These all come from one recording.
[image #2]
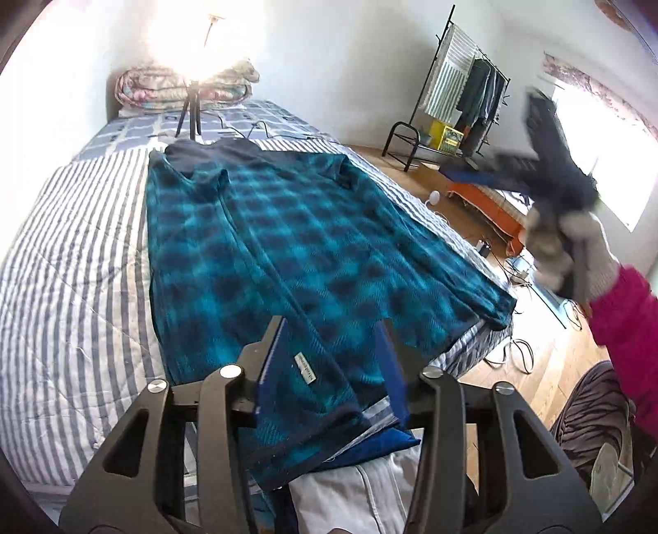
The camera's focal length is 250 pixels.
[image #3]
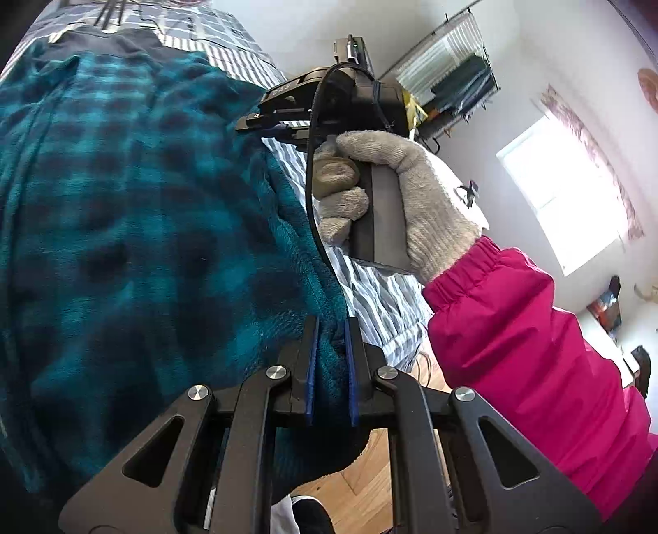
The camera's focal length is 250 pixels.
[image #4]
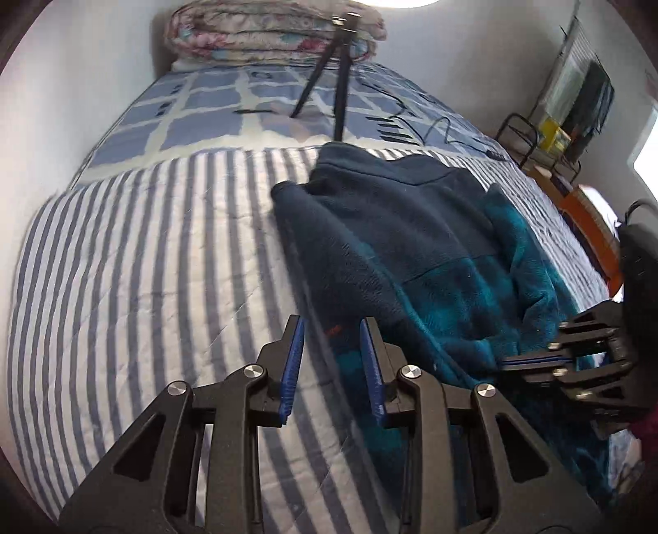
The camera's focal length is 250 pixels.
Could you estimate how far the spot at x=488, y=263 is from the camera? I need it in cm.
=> 23cm.
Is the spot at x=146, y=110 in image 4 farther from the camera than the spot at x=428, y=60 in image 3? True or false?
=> False.
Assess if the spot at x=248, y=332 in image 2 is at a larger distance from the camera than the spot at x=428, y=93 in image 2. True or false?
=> False.
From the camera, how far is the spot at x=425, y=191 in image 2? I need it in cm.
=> 181cm.
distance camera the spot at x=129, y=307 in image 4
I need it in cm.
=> 15cm.
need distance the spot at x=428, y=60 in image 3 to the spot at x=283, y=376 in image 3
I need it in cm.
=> 238cm.
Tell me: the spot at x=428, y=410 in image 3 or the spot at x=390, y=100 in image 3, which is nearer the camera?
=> The spot at x=428, y=410 in image 3.
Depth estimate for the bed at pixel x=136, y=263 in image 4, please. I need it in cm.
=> 17cm.
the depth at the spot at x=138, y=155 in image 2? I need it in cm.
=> 49cm.
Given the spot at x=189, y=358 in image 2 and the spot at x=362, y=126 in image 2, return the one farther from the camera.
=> The spot at x=362, y=126 in image 2.
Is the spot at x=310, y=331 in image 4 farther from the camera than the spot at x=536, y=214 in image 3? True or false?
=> False.
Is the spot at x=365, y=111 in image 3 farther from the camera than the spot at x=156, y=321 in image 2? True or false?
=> False.
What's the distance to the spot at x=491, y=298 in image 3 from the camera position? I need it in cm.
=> 13cm.
